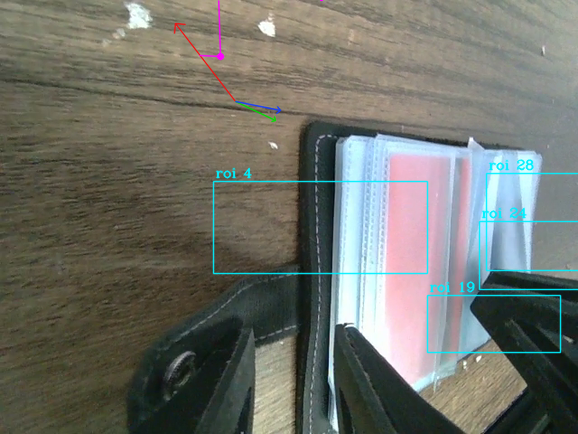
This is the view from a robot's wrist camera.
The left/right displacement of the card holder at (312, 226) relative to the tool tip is 0.5 centimeters right.
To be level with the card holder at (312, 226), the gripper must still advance 2.2 centimeters.
